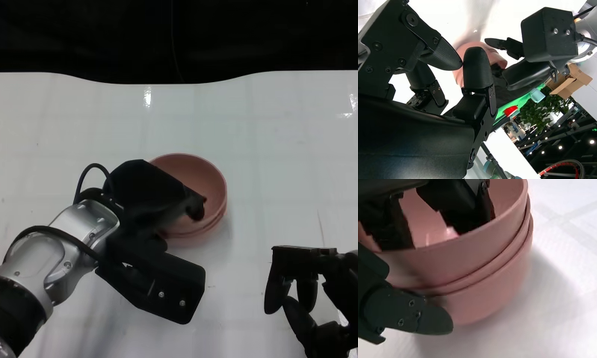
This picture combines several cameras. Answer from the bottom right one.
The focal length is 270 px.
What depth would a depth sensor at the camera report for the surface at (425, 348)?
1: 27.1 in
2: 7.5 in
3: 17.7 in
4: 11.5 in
2

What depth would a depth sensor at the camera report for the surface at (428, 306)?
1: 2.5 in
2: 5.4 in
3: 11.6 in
2

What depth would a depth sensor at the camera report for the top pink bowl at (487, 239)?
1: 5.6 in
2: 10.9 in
1

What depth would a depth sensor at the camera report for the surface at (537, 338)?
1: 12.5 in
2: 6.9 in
2

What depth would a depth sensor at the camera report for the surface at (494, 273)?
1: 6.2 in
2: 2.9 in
1

